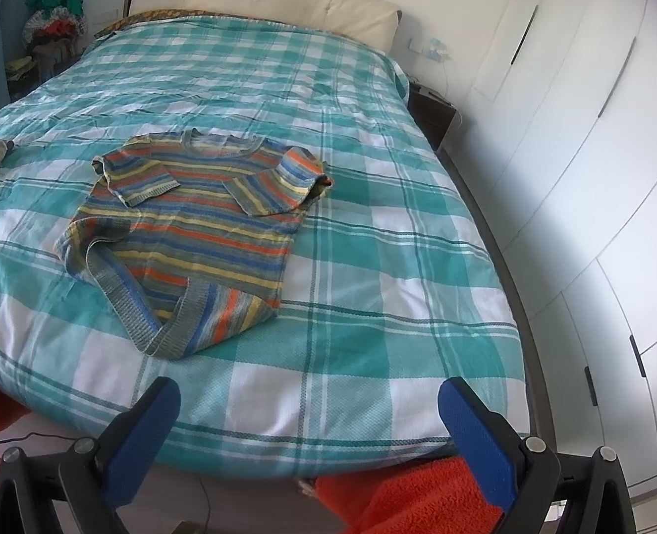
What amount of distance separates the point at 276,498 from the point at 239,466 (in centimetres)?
43.4

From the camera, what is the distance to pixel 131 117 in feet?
1.90

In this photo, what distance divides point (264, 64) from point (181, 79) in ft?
1.31

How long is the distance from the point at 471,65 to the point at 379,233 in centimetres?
193.3

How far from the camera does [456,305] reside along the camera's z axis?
423mm

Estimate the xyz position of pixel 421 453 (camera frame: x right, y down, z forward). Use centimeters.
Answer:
(10.5, 19.8, 27.3)

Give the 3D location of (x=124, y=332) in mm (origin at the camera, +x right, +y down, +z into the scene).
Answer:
(-221, 67, 269)

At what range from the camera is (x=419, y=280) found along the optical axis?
44.3 cm

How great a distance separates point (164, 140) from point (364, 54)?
1275 mm

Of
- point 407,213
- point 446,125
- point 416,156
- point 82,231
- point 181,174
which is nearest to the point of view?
point 82,231

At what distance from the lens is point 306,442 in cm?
26.1

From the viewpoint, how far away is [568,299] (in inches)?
34.65

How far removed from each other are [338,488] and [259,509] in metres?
0.30

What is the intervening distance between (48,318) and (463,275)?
600 millimetres

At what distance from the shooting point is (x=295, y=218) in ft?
1.51

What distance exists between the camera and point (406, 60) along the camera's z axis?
161.1cm

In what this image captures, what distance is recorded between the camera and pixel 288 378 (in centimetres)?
29.5

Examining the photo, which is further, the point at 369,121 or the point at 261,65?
the point at 261,65

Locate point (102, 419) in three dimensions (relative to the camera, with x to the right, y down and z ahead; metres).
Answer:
(-0.222, 0.148, 0.209)

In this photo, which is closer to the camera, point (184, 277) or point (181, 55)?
point (184, 277)

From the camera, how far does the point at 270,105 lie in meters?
0.77

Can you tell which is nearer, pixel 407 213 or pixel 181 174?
pixel 181 174

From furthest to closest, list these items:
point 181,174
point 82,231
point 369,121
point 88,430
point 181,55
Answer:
point 181,55 > point 369,121 > point 181,174 > point 82,231 > point 88,430
